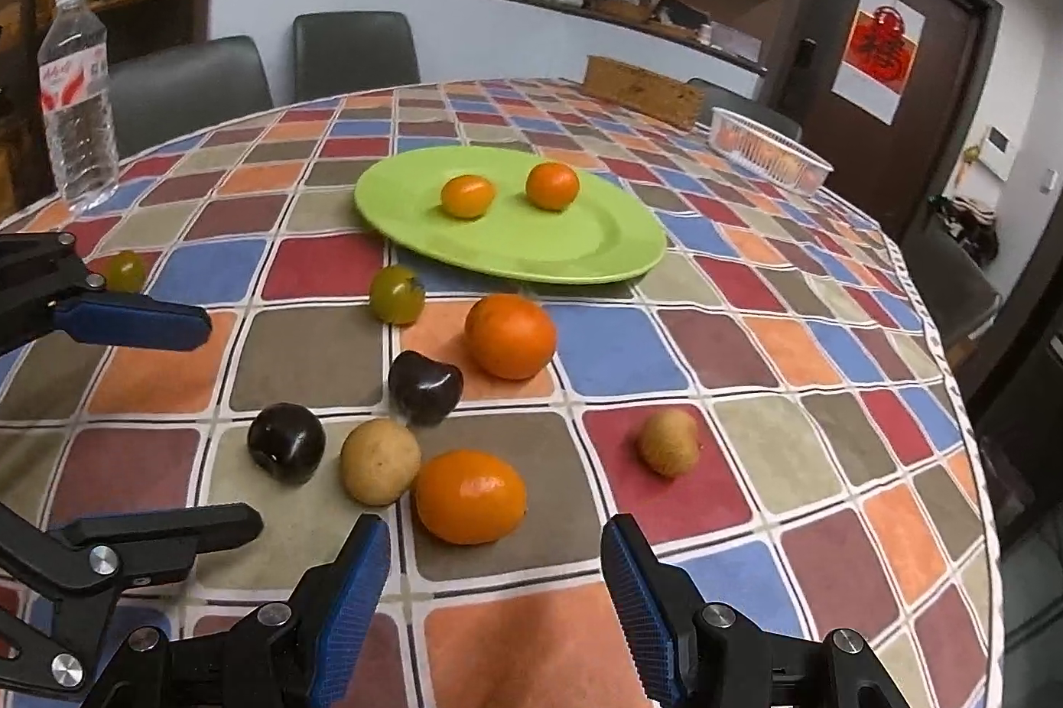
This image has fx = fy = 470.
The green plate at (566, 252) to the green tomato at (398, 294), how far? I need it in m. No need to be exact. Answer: 0.13 m
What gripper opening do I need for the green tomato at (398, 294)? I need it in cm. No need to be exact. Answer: 3 cm
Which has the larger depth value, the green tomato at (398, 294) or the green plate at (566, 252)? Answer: The green plate
